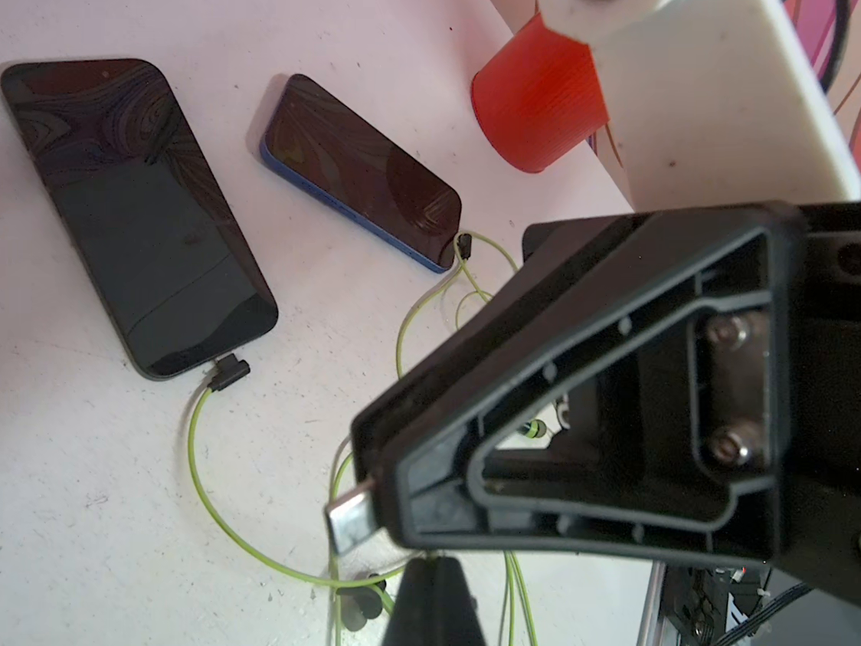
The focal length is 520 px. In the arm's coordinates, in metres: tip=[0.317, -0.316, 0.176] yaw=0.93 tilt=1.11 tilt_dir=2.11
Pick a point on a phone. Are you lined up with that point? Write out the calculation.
Phone: at (105, 129)
Where the gripper would land if lowered vertically: (185, 598)
Offset right in the picture ≈ -0.078 m
Offset up in the picture ≈ 0.183 m
Picture right, in the arm's axes = (cos(yaw), sin(yaw)) = (cos(0.93), sin(0.93)) = (0.598, 0.802)
Picture up, in the arm's axes = (-sin(yaw), cos(yaw)) = (-0.802, 0.598)
Move = offset right * picture right + offset up * picture up = -0.078 * (0.598, 0.802) + 0.183 * (-0.802, 0.598) = (-0.193, 0.047) m
Target = tip + move = (0.317, -0.316) + (-0.193, 0.047) = (0.124, -0.269) m
Distance to move = sqrt((-0.193)^2 + 0.047^2) = 0.199 m
Lined up (within 0.02 m)? 0.199 >= 0.02, so no
